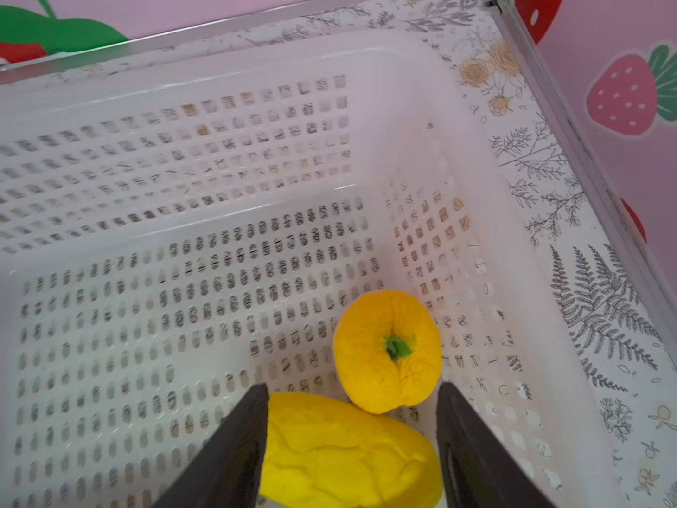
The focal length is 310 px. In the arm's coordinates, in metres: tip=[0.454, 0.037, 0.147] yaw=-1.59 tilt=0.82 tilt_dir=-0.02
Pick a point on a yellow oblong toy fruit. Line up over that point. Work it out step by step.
Yellow oblong toy fruit: pixel (347, 456)
Where the gripper would land: (348, 378)
Offset right in the image ≈ 0.000 m
Offset up in the image ≈ -0.033 m
Image right, in the arm's axes = (cos(yaw), sin(yaw)) = (cos(-1.59), sin(-1.59)) = (-0.019, -1.000)
Image up, in the arm's axes = (-sin(yaw), cos(yaw)) = (1.000, -0.019)
Move = offset right · image right + offset up · image up = 0.000 · (-0.019, -1.000) + (-0.033) · (1.000, -0.019) = (-0.033, 0.001) m
Goal = tip + move = (0.454, 0.037) + (-0.033, 0.001) = (0.421, 0.038) m
Distance to move = √((-0.033)² + 0.001²) = 0.033 m
Lined up before moving (within 0.02 m)? 0.033 ≥ 0.02, so no
